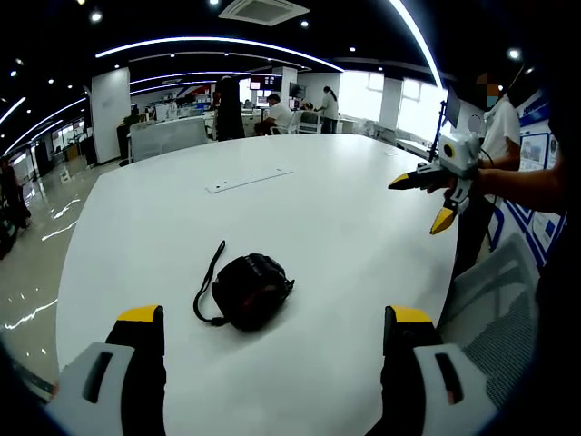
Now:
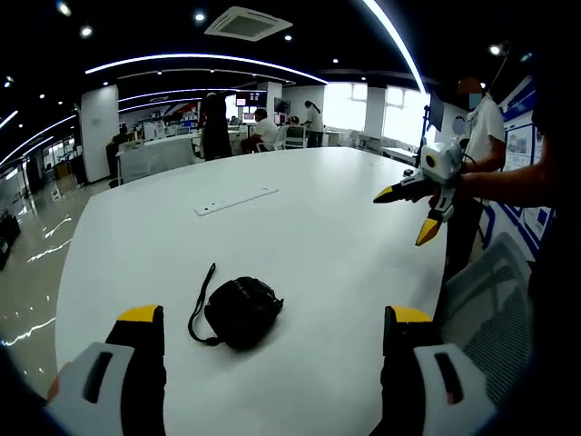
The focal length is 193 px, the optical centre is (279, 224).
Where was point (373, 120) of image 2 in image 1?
[388, 111]
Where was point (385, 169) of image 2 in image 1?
[399, 160]
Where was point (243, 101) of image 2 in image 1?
[258, 84]
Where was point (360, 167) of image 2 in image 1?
[375, 156]
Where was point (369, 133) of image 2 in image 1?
[384, 124]
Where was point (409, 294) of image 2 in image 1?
[418, 285]
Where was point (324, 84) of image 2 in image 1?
[340, 72]
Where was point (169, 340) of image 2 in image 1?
[173, 318]
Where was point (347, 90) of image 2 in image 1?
[363, 79]
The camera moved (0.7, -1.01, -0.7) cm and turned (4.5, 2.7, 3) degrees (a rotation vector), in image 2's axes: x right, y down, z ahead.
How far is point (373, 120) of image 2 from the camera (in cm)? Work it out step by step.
In image 1: (388, 111)
Lens distortion: too large to triangulate
Estimated depth ≈ 483.3 cm
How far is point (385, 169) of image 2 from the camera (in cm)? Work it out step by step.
In image 1: (399, 160)
Lens distortion: too large to triangulate
Estimated depth ≈ 116.7 cm
